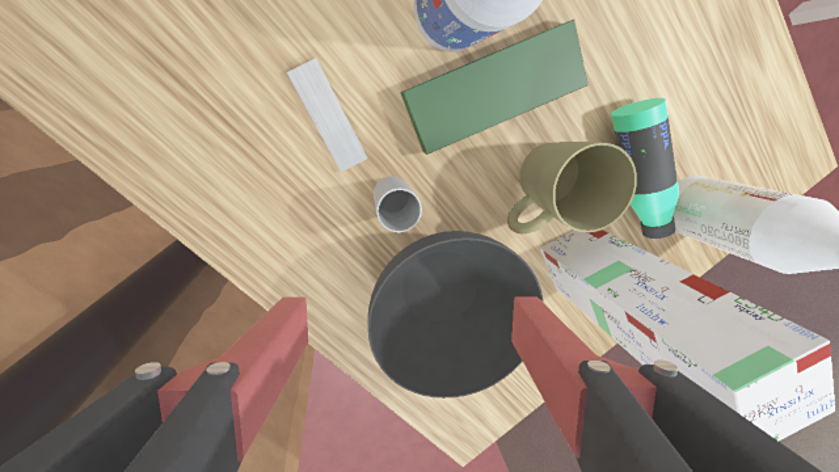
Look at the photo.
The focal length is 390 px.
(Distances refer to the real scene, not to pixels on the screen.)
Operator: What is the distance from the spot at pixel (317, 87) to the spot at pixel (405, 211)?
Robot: 0.128 metres
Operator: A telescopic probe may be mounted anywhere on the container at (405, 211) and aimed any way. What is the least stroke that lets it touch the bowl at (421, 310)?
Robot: 0.015 metres
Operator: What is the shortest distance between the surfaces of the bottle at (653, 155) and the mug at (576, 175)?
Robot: 0.033 metres
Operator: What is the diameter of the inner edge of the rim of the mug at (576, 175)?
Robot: 0.069 metres
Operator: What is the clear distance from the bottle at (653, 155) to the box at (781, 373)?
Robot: 0.040 metres
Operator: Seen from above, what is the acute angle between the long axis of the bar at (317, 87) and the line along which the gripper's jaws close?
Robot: 64°
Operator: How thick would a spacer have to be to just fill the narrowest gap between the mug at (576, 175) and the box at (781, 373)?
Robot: 0.034 metres
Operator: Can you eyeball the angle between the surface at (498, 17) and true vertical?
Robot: 32°
